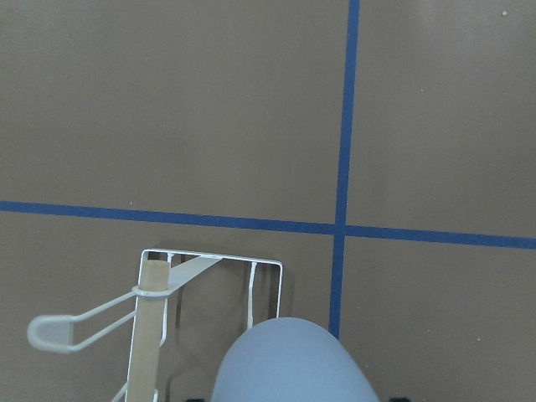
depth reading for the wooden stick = 0.194 meters
